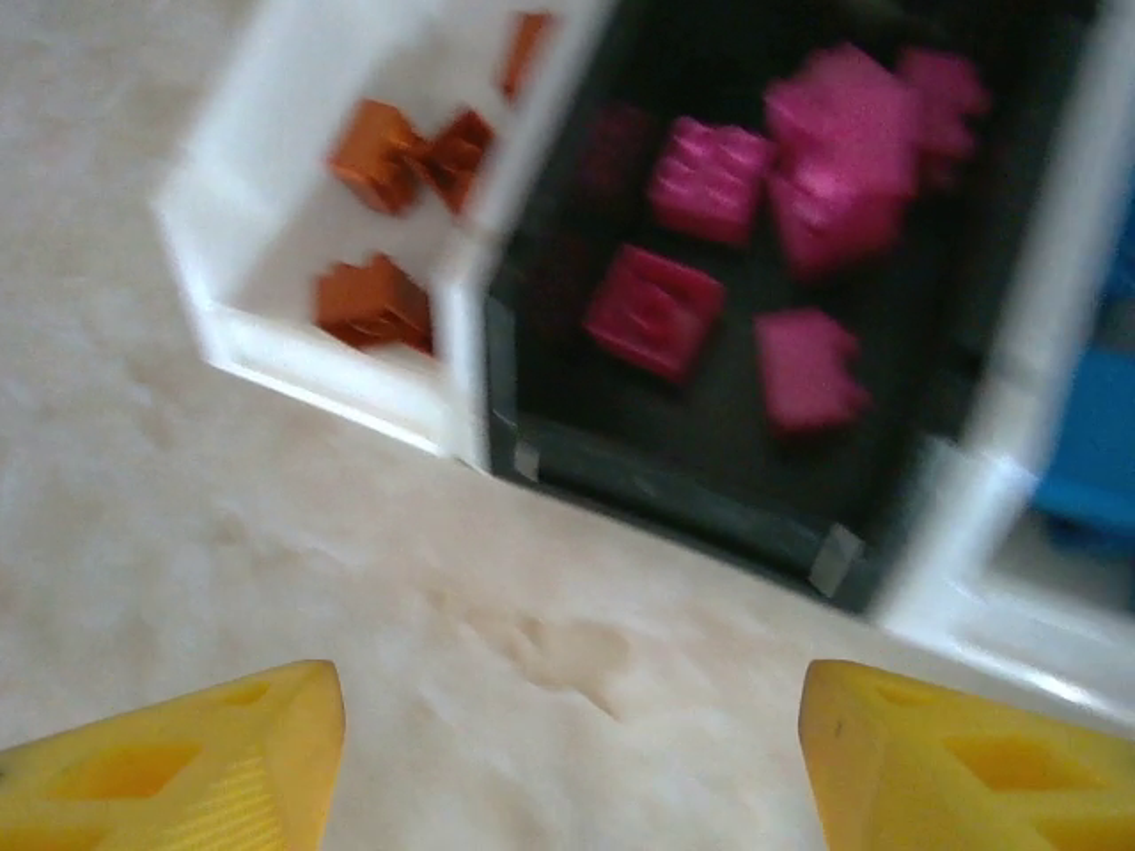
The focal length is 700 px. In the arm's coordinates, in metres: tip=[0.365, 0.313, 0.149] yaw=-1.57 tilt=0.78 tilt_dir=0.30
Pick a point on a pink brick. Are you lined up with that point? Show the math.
Pink brick: pixel (712, 169)
Spot straight below the gripper: (690, 664)
Gap right in the picture ≈ 0.019 m
Gap up in the picture ≈ 0.158 m
Picture right, in the arm's axes = (cos(yaw), sin(yaw)) = (cos(-1.57), sin(-1.57)) = (0.001, -1.000)
Picture up, in the arm's axes = (-sin(yaw), cos(yaw)) = (1.000, 0.001)
Move = gap right × picture right + gap up × picture up = 0.019 × (0.001, -1.000) + 0.158 × (1.000, 0.001) = (0.158, -0.019) m
Goal = tip + move = (0.365, 0.313) + (0.158, -0.019) = (0.523, 0.294) m
Distance to move = √(0.158² + (-0.019)²) = 0.159 m
Lined up (within 0.02 m)? 0.159 ≥ 0.02, so no
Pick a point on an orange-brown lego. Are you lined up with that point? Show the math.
Orange-brown lego: pixel (380, 140)
Spot straight below the gripper: (690, 664)
Gap right in the picture ≈ -0.101 m
Gap up in the picture ≈ 0.187 m
Picture right, in the arm's axes = (cos(yaw), sin(yaw)) = (cos(-1.57), sin(-1.57)) = (0.001, -1.000)
Picture up, in the arm's axes = (-sin(yaw), cos(yaw)) = (1.000, 0.001)
Move = gap right × picture right + gap up × picture up = -0.101 × (0.001, -1.000) + 0.187 × (1.000, 0.001) = (0.187, 0.101) m
Goal = tip + move = (0.365, 0.313) + (0.187, 0.101) = (0.552, 0.414) m
Distance to move = √(0.187² + 0.101²) = 0.213 m
Lined up (within 0.02 m)? 0.213 ≥ 0.02, so no
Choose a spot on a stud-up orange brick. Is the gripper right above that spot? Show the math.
Stud-up orange brick: pixel (447, 160)
Spot straight below the gripper: (690, 664)
Gap right in the picture ≈ -0.079 m
Gap up in the picture ≈ 0.182 m
Picture right, in the arm's axes = (cos(yaw), sin(yaw)) = (cos(-1.57), sin(-1.57)) = (0.001, -1.000)
Picture up, in the arm's axes = (-sin(yaw), cos(yaw)) = (1.000, 0.001)
Move = gap right × picture right + gap up × picture up = -0.079 × (0.001, -1.000) + 0.182 × (1.000, 0.001) = (0.182, 0.079) m
Goal = tip + move = (0.365, 0.313) + (0.182, 0.079) = (0.547, 0.392) m
Distance to move = √(0.182² + 0.079²) = 0.198 m
Lined up (within 0.02 m)? 0.198 ≥ 0.02, so no
